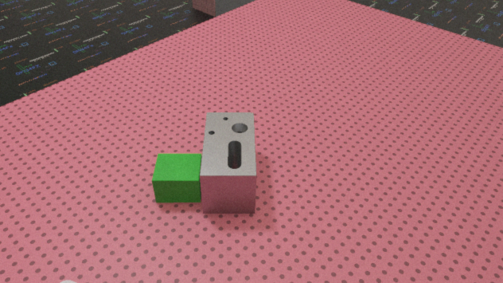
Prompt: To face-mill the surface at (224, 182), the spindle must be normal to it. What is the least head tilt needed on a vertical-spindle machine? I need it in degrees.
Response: 90 deg.

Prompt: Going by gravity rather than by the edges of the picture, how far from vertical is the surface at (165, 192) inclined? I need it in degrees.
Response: 0 deg.

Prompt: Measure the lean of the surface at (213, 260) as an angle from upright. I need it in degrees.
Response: 90 deg.

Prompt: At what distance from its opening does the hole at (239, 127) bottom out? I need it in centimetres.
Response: 1.7 cm.

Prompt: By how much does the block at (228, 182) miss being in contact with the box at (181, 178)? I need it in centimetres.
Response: 0.5 cm.

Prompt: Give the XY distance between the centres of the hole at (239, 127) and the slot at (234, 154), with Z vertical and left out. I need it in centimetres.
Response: 5.9 cm.

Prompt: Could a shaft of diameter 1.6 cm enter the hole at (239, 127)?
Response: Yes.

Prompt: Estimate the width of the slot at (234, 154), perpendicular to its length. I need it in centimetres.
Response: 1.9 cm.

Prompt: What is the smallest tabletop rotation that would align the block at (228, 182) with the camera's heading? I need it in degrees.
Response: 2 deg.

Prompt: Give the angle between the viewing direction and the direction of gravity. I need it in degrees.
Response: 49 deg.

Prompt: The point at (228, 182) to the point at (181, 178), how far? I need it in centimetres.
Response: 7.4 cm.

